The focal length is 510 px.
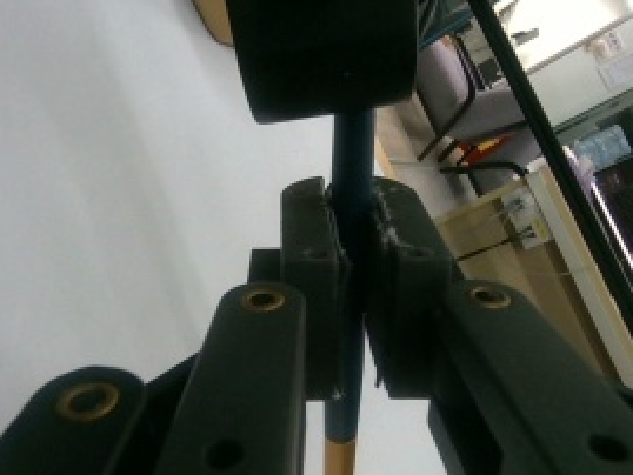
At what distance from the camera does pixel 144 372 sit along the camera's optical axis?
0.558 ft

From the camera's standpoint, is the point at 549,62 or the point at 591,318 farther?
the point at 549,62

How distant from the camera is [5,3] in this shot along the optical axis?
0.184 metres

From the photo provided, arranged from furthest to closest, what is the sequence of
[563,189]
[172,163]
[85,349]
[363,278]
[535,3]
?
[535,3] > [563,189] > [172,163] > [85,349] > [363,278]

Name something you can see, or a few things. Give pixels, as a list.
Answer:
- shaft (351, 156)

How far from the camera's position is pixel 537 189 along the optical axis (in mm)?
1476

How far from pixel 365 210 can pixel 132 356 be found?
0.365 feet

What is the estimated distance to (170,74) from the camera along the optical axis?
0.252m

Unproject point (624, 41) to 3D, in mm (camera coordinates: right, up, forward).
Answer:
(2596, 1656, 4322)

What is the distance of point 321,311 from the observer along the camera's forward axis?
0.080 m

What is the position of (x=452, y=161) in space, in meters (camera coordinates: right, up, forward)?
(1.085, 0.608, 4.093)

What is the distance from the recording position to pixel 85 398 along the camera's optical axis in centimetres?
6.0

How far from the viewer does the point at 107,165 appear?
7.60 inches

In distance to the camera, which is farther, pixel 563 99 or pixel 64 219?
pixel 563 99

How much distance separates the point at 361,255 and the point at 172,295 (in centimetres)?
11.7

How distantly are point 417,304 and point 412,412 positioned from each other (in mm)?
261

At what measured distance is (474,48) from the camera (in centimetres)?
355.6

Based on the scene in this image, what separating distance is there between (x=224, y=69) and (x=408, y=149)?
3144 mm
